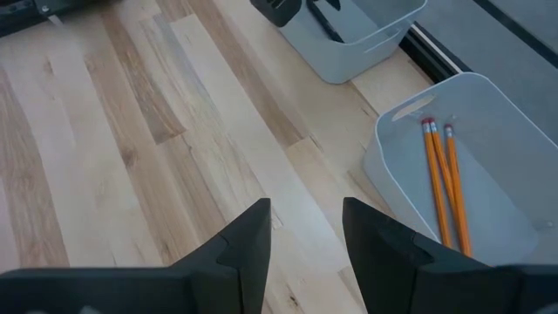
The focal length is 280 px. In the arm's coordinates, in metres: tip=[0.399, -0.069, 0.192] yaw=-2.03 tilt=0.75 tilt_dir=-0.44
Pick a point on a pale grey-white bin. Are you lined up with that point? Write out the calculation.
Pale grey-white bin: at (506, 152)
Spot straight below the gripper: (293, 250)
Gap right in the picture ≈ 0.226 m
Gap up in the picture ≈ 0.097 m
Picture right, in the arm's axes = (cos(yaw), sin(yaw)) = (cos(-2.03), sin(-2.03)) = (-0.443, -0.896)
Picture up, in the arm's axes = (-sin(yaw), cos(yaw)) = (0.896, -0.443)
Move = gap right × picture right + gap up × picture up = 0.226 × (-0.443, -0.896) + 0.097 × (0.896, -0.443) = (-0.013, -0.245) m
Goal = tip + move = (0.399, -0.069) + (-0.013, -0.245) = (0.386, -0.314) m
Length of the move = √((-0.013)² + (-0.245)²) = 0.245 m
Lined up (within 0.02 m)? 0.245 ≥ 0.02, so no
